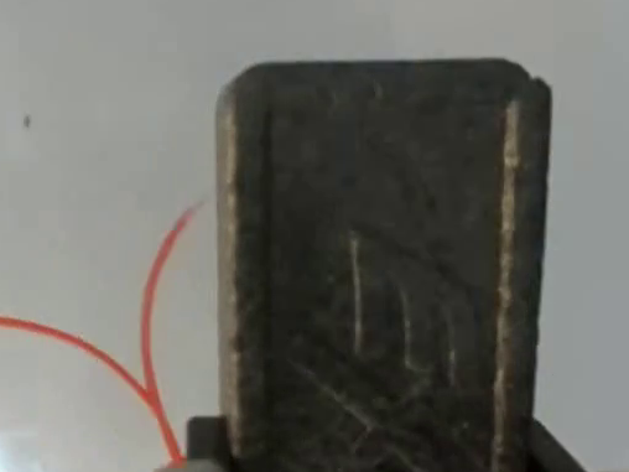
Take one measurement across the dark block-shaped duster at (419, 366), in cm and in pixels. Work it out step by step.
Real size ≈ 4.9 cm
Edges: (221, 366), (535, 366)
Apparent size = 535 − 221 = 314 px
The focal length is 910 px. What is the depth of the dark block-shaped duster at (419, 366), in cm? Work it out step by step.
Distance = focal length × real size ÷ apparent size = 910 × 4.9 ÷ 314 = 14.2 cm
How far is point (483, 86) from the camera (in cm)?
13.3
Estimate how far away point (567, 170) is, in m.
0.304
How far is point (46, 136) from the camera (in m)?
0.247
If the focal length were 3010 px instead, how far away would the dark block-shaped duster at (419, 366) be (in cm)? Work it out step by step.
Distance = focal length × real size ÷ apparent size = 3010 × 4.9 ÷ 314 = 47.0 cm
